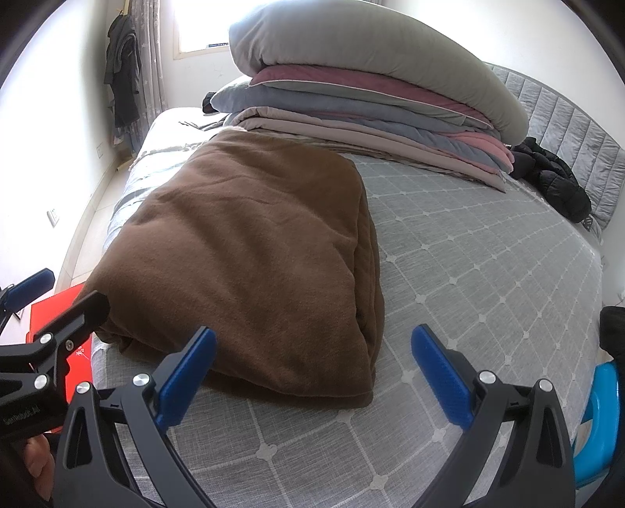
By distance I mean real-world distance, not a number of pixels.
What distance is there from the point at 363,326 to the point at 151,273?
0.537ft

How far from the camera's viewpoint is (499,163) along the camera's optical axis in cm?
53.9

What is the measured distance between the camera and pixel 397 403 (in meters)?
0.180

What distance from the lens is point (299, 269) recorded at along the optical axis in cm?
17.9

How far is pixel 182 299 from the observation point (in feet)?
0.466

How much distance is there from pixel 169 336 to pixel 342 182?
0.236 metres

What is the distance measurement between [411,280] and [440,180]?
40.5cm

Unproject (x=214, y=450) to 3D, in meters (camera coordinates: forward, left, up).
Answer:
(0.133, 0.079, -0.150)

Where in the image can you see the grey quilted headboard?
[578, 141]

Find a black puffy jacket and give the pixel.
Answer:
(555,184)

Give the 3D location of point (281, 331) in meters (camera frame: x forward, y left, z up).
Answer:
(0.154, 0.022, -0.047)

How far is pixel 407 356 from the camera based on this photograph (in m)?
0.216

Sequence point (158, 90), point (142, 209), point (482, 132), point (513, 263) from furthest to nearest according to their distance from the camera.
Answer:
point (158, 90)
point (482, 132)
point (513, 263)
point (142, 209)

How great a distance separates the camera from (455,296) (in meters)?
0.278

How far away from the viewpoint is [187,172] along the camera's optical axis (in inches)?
10.29

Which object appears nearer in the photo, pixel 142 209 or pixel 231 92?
pixel 142 209

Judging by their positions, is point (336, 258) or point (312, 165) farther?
point (312, 165)

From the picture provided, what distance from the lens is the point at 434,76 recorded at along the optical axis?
1.360 ft

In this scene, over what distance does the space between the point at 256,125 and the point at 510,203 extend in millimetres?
789
